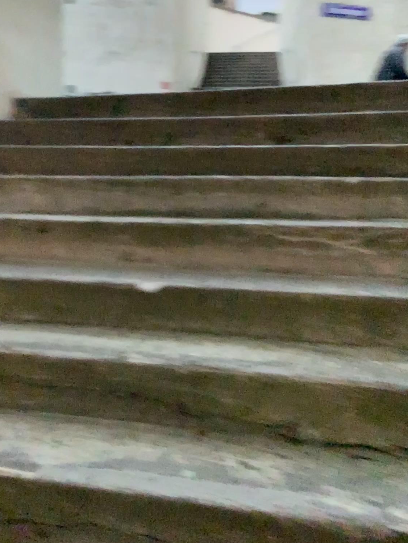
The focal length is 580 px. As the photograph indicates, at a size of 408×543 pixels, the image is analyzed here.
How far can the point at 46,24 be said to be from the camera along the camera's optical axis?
139 inches

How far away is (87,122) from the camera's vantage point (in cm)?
301

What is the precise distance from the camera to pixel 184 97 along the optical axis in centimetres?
300

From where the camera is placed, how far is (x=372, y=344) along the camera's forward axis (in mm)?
1558

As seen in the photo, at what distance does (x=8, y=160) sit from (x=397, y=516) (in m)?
2.37

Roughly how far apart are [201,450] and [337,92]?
80.2 inches

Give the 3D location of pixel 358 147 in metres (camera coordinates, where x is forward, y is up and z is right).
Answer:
(2.50, 0.54, 0.67)

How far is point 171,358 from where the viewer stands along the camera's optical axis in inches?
57.0

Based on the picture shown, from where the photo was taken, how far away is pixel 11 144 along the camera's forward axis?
2909mm

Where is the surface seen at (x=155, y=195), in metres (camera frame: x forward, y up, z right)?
(2.28, 0.30, -0.19)

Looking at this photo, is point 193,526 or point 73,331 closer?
point 193,526

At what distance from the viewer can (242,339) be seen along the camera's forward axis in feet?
5.26

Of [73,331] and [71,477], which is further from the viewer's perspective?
[73,331]

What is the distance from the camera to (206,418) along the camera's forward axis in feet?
4.54

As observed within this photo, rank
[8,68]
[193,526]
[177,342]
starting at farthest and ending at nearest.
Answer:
[8,68], [177,342], [193,526]

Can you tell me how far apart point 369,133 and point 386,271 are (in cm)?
104

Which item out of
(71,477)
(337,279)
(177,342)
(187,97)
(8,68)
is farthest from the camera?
(8,68)

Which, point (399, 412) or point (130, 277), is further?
point (130, 277)

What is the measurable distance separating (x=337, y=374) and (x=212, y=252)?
2.35ft

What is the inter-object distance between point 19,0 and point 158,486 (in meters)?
3.08

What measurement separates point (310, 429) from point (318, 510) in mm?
270

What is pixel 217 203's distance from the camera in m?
2.18

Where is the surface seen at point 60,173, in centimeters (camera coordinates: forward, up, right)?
(259, 44, -65)
